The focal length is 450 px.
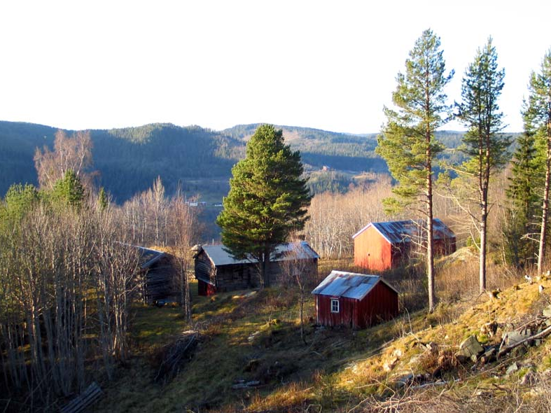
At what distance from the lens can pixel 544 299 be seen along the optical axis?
48.4 ft

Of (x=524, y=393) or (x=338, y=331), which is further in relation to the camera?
(x=338, y=331)

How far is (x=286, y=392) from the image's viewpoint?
16.4 meters

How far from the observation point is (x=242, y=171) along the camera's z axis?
33353 mm

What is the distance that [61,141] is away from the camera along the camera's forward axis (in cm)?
5618

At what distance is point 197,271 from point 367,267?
16.8 metres

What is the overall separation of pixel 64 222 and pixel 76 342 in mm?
7347

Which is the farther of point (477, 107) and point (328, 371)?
point (477, 107)

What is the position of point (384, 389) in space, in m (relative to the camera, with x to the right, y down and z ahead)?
(3.15, 5.28, 12.94)

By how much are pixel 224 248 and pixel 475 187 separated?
20.8 metres

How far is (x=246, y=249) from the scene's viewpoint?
33.8 metres

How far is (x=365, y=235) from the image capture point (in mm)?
45524

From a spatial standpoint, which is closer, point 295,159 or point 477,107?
point 477,107

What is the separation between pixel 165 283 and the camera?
38.3 meters

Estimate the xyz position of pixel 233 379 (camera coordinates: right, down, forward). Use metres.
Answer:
(-1.99, 8.21, 21.44)

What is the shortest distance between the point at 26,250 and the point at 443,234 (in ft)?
115

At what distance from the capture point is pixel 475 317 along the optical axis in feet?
56.9

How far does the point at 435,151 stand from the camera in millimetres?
21777

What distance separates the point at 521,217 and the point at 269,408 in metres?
21.9

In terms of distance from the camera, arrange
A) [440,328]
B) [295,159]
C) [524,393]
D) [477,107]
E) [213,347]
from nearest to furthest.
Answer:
[524,393]
[440,328]
[477,107]
[213,347]
[295,159]

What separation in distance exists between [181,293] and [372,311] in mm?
16469

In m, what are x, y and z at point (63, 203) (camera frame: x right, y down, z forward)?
(-17.06, -0.25, 36.48)

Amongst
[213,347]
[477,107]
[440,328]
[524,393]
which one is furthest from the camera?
[213,347]
